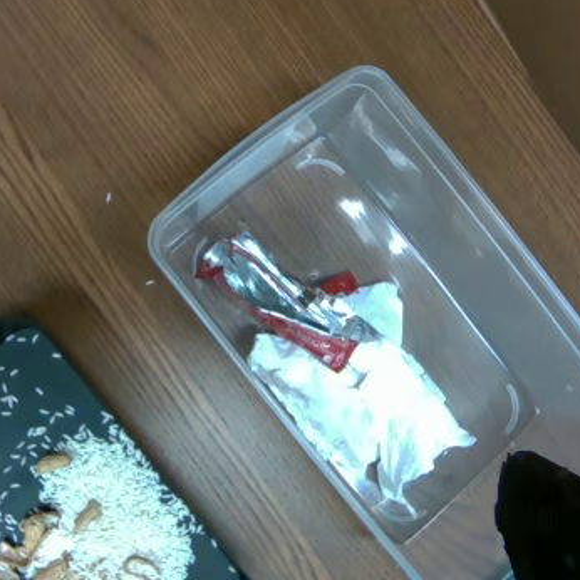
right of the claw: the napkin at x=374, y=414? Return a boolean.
true
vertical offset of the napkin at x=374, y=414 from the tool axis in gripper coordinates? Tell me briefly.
The gripper should go 0.196 m down.
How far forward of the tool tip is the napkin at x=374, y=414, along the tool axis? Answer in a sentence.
Ignoring sideways offset, the napkin at x=374, y=414 is ahead of the fingertips along the gripper's pointing direction by 0.249 m.
